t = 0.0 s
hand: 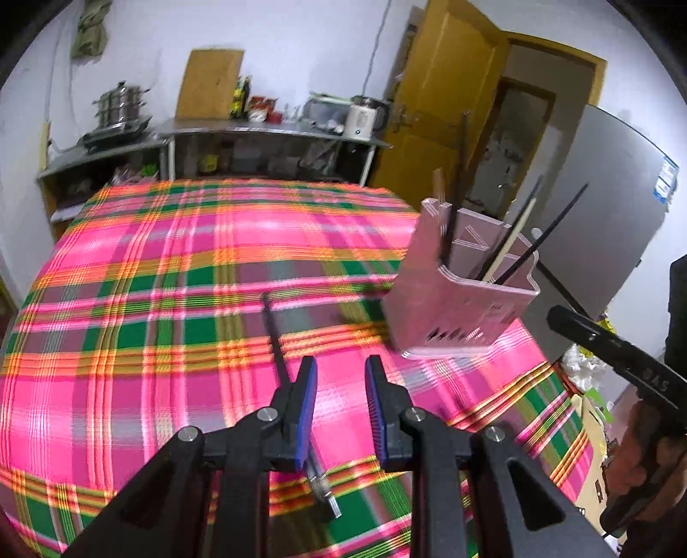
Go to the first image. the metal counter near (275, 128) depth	42.3 inches
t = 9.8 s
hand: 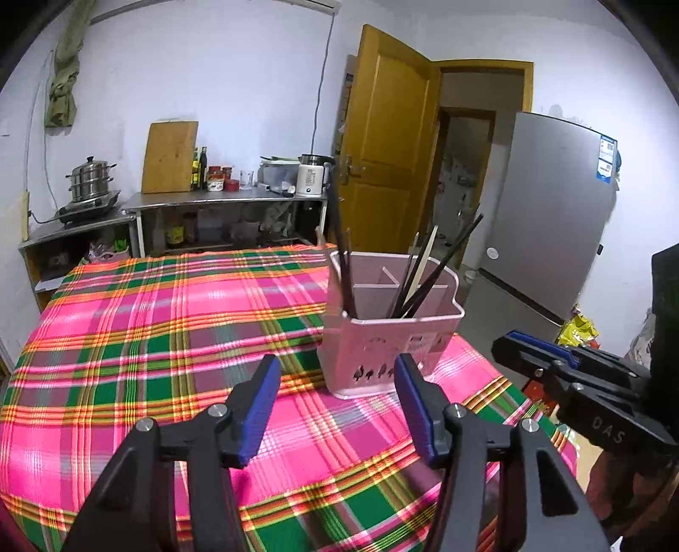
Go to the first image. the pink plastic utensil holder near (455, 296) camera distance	8.7 inches
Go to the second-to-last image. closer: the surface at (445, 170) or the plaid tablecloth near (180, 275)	The plaid tablecloth near (180, 275)
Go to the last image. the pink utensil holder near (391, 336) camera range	10.0 inches
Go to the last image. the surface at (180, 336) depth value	12.4 inches
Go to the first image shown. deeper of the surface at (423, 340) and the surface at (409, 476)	The surface at (423, 340)
